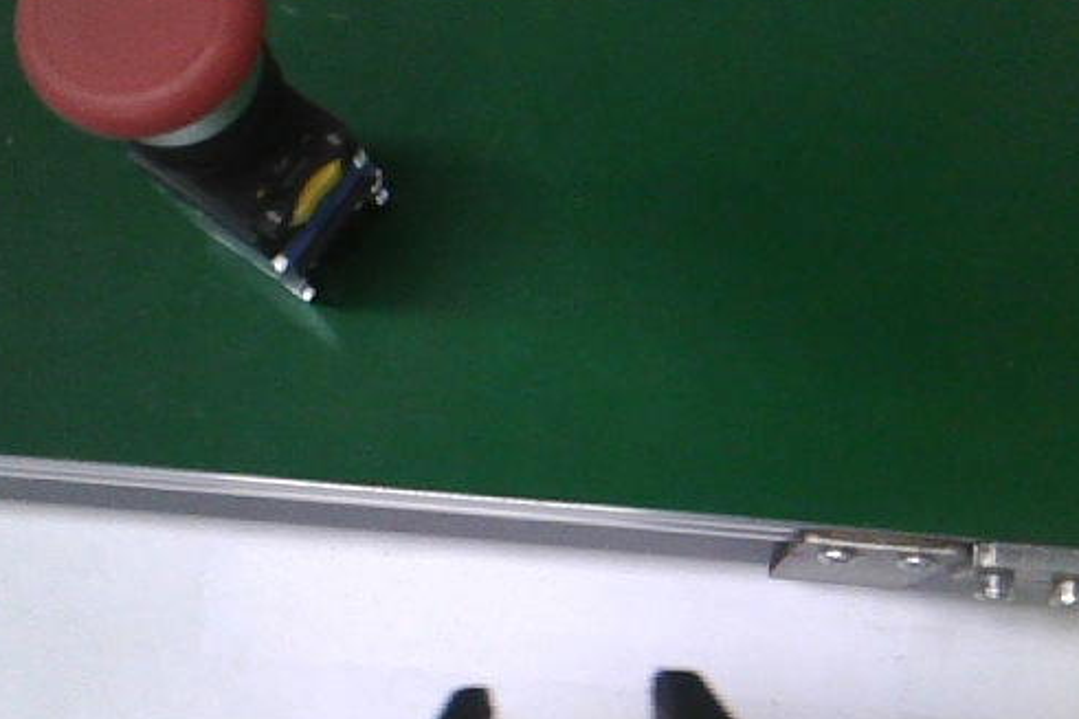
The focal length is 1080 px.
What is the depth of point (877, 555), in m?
0.221
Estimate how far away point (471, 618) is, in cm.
28.4
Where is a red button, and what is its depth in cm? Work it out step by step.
Location: (130, 49)
Edge pixels: (18, 52), (260, 52)
Span in the image = 260 - 18 = 242 px
True span ≈ 3.5 cm
Depth = focal length × true span / span in the image = 1080 × 3.5 / 242 = 15.6 cm
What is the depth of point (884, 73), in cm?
23.4
